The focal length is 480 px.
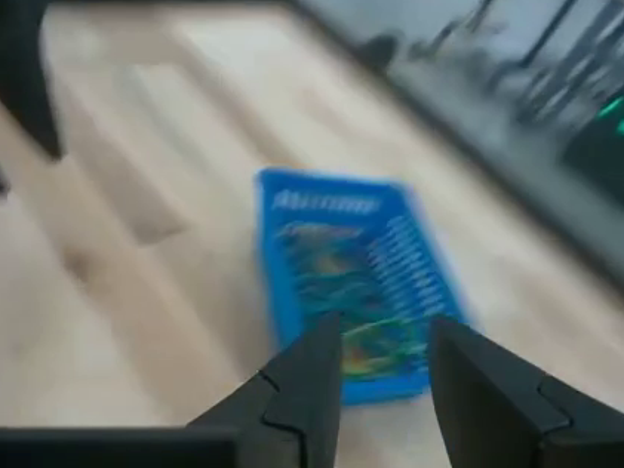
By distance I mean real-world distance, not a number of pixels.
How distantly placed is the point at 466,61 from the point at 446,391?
3425 mm

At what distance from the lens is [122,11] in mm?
493

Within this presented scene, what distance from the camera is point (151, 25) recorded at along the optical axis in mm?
494

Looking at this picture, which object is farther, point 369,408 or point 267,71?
point 267,71

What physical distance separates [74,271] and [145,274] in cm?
3.8

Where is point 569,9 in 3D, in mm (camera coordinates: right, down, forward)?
(1537, -1336, 2799)

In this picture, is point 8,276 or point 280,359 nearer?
point 280,359

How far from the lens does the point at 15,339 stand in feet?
0.814

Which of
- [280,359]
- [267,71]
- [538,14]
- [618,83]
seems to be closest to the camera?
[280,359]

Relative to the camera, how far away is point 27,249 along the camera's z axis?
0.932ft

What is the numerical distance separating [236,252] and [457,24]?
3.572 m

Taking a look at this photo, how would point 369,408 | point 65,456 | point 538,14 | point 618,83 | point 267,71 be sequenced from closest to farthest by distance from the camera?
1. point 65,456
2. point 369,408
3. point 267,71
4. point 618,83
5. point 538,14

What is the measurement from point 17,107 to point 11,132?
0.134 meters

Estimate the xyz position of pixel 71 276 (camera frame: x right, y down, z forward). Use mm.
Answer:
(-137, 24, 282)

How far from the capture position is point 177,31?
0.502 metres

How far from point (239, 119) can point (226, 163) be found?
65 millimetres

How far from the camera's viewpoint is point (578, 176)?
258.5 centimetres

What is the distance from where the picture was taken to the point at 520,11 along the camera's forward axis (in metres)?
3.070

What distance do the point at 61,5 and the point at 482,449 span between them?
1.737 ft

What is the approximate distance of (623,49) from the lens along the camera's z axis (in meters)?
2.576

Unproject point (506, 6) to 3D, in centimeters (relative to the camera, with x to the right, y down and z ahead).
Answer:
(129.3, -151.0, 315.7)

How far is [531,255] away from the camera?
445mm

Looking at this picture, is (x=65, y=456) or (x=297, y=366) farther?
(x=297, y=366)
